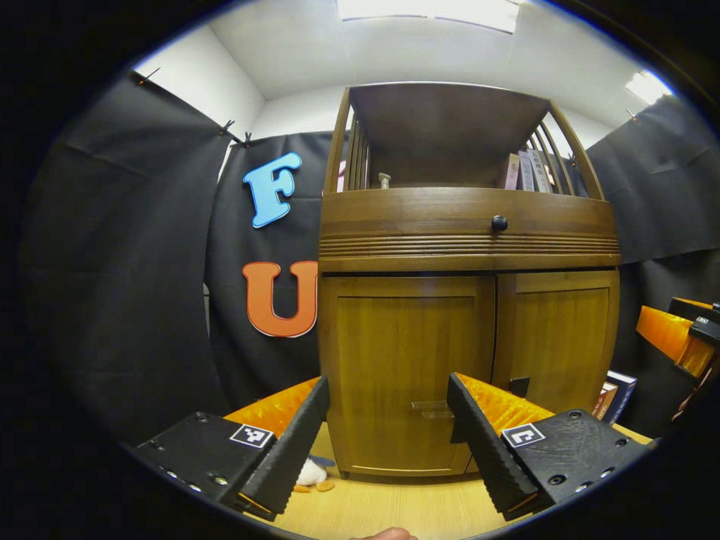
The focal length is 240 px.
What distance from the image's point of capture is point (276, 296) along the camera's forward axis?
764 millimetres

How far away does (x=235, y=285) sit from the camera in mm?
758

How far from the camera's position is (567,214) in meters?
0.274

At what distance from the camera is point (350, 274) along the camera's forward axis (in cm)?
33.8

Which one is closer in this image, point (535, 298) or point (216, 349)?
point (535, 298)

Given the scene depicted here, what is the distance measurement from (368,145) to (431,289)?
0.645 metres

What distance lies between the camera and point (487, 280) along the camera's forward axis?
11.85 inches

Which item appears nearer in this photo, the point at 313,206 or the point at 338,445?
the point at 338,445

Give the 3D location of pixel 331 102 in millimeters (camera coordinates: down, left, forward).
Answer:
(-1289, 257, 1252)

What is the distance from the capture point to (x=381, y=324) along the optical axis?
1.074ft

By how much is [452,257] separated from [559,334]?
0.220 meters

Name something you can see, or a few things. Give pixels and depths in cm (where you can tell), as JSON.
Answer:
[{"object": "small plush toy", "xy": [307, 476]}, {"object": "wooden shoe cabinet", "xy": [469, 244], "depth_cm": 30.8}, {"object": "round knob", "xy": [499, 223], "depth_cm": 29.4}, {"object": "small handle", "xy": [431, 409], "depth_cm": 31.1}]

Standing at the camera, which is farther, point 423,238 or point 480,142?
point 480,142

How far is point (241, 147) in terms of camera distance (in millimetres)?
871

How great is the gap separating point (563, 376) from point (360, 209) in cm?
45.2

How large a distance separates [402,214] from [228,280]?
68.7 centimetres

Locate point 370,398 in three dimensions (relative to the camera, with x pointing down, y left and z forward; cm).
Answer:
(23.0, -0.9, 32.9)

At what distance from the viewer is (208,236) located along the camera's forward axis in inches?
29.77
